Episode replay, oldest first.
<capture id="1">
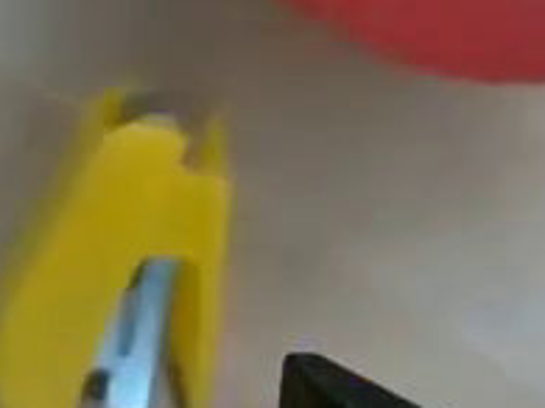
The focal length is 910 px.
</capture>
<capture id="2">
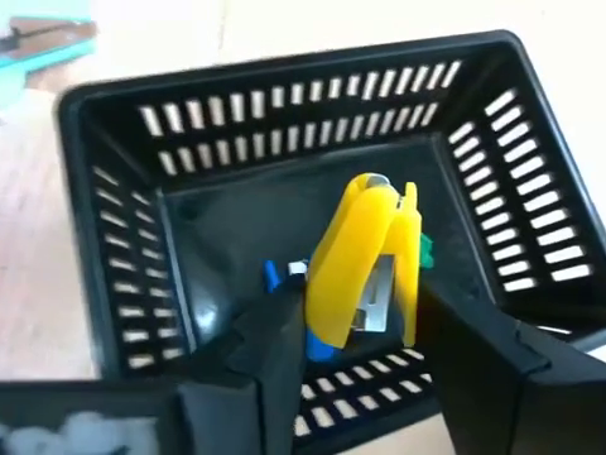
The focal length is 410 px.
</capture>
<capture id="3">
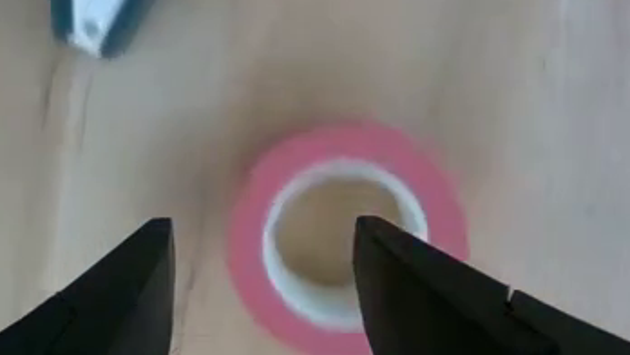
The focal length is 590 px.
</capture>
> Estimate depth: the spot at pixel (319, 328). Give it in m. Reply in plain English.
It's roughly 0.157 meters from the lens.
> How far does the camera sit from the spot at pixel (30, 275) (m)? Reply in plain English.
0.174 meters.
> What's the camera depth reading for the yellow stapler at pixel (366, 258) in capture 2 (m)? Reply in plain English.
Around 0.092 meters.
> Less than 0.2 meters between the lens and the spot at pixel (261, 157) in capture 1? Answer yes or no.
yes
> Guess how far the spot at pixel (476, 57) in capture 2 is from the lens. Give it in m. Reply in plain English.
It's about 0.147 meters away.
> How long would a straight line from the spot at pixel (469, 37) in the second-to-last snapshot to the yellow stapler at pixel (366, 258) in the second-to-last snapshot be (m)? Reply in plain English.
About 0.099 meters.
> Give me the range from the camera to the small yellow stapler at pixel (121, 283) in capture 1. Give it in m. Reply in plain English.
Estimated at 0.100 meters.
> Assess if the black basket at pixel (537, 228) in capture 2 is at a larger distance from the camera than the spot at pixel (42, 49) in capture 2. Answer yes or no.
no
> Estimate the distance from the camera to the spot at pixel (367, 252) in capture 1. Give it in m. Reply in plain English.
About 0.119 meters.
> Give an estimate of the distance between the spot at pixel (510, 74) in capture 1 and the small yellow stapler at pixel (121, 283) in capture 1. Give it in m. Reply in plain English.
0.044 meters
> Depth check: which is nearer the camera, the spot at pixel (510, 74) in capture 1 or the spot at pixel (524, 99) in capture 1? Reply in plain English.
Going with the spot at pixel (510, 74) in capture 1.
